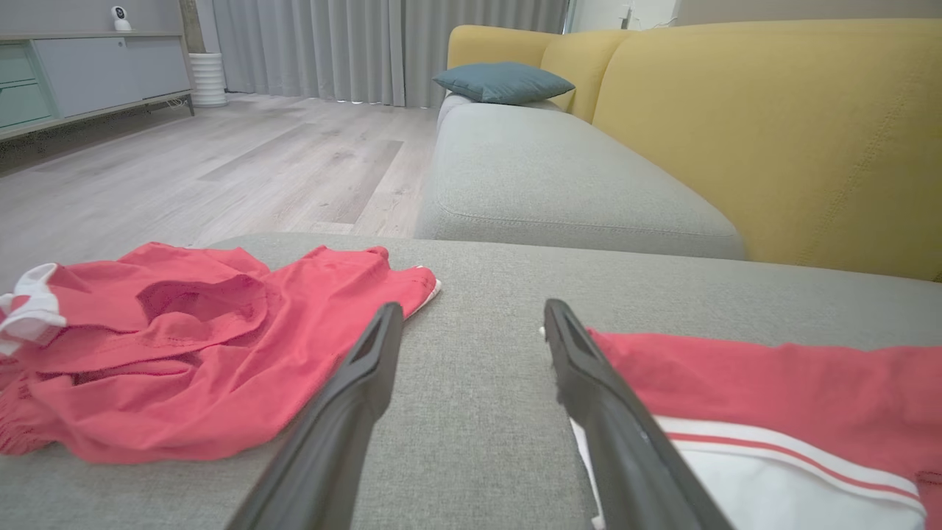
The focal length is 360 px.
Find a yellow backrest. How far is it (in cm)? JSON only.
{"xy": [773, 133], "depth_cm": 60.6}
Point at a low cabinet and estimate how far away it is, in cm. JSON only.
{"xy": [88, 74], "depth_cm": 159.9}
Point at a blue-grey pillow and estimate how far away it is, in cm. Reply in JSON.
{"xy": [501, 80], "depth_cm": 150.5}
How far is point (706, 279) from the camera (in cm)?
36.1
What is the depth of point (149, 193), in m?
1.293
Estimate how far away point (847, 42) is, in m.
0.502
